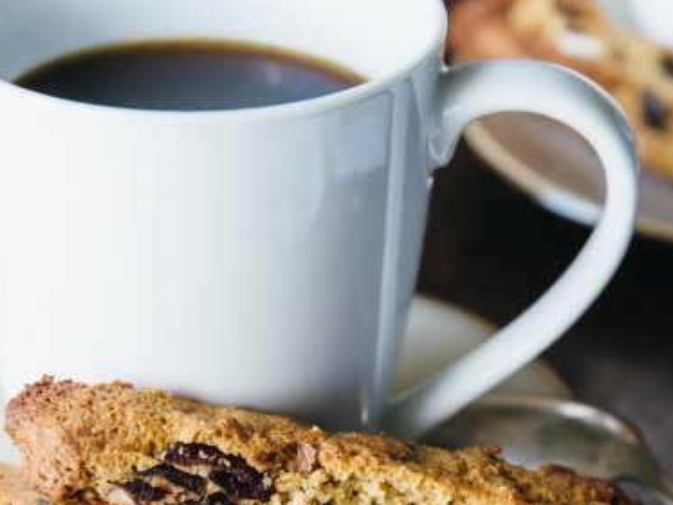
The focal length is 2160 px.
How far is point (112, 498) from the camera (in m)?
0.342
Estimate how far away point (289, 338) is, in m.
0.370
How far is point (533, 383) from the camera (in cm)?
42.1
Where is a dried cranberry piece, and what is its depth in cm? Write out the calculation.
Position in the image: (224, 469)
Edge pixels: (170, 446), (271, 491)
Size in pixels = √((271 - 170)² + (491 - 446)²) = 111 px
Actual size ≈ 1.7 cm
Distance from the camera = focal length × actual size / size in pixels = 2160 × 1.7 / 111 = 33.1 cm
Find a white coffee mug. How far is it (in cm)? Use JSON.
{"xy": [233, 188], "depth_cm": 34.6}
